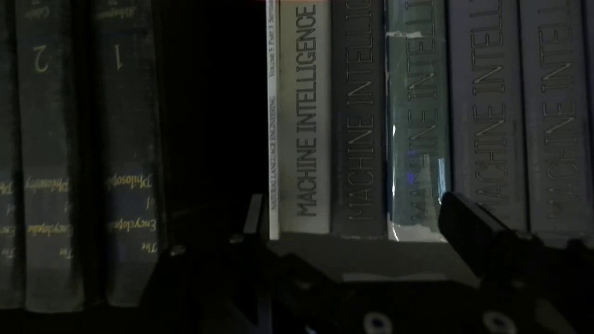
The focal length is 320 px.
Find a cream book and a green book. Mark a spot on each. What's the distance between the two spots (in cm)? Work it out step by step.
Cream book: at (303, 116), depth ~ 24.2 cm
Green book: at (417, 125), depth ~ 21.9 cm
Difference across the image ~ 7.8 cm
Depth difference = 24.2 - 21.9 = 2.3 cm
Straight-line distance = sqrt(difference across the image**2 + depth difference**2) = sqrt(7.8**2 + 2.3**2) = 8.1 cm
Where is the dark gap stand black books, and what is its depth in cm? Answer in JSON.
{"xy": [132, 116], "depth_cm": 19.8}
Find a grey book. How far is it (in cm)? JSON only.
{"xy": [487, 116], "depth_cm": 20.9}
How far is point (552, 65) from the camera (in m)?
0.21
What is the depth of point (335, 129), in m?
0.23
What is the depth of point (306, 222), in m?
0.24
